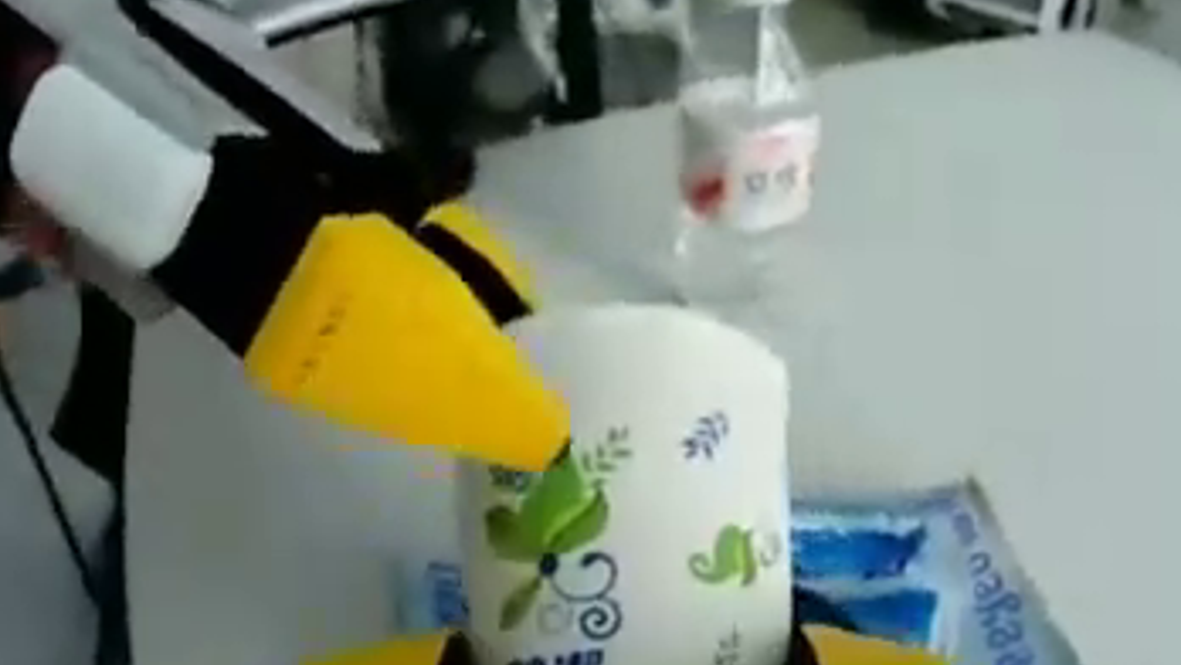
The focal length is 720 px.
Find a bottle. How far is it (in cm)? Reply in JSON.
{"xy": [748, 123], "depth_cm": 27.3}
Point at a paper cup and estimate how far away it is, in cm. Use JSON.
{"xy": [626, 571], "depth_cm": 10.0}
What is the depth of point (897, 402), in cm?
30.1
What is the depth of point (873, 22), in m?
3.121
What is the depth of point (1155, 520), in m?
0.230
